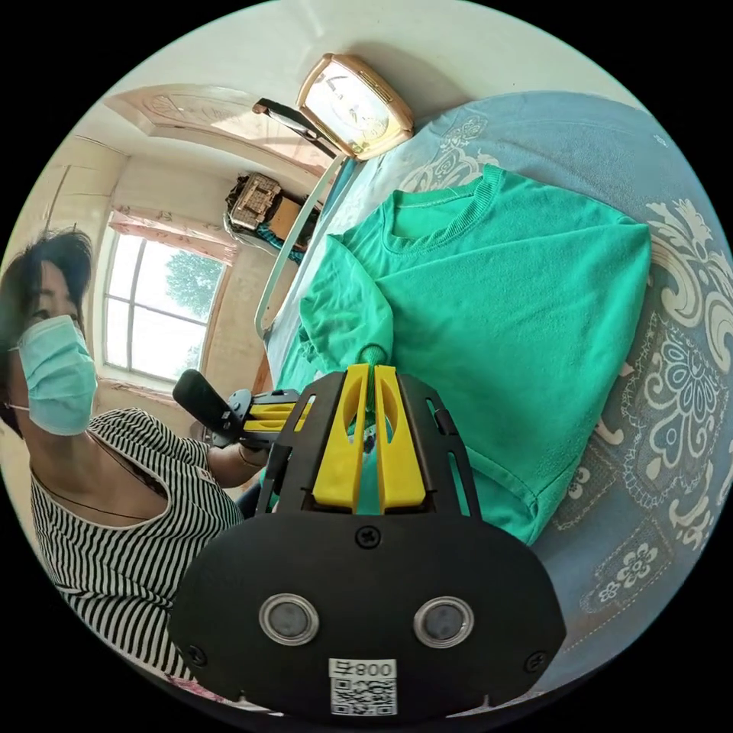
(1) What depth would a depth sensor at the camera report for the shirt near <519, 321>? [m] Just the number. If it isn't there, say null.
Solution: 0.14
